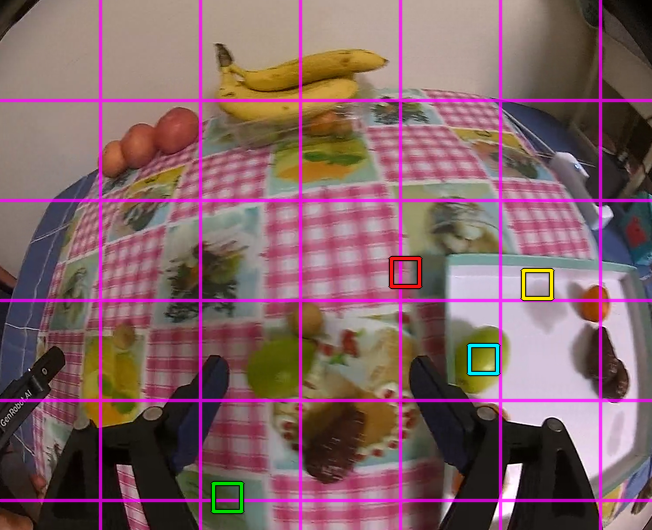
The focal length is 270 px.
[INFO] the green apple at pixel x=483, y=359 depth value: 0.14 m
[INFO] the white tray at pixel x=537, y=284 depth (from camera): 0.19 m
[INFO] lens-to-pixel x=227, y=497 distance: 0.14 m
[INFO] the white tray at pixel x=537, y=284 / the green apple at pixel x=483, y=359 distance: 0.12 m
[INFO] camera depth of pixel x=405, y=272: 0.21 m
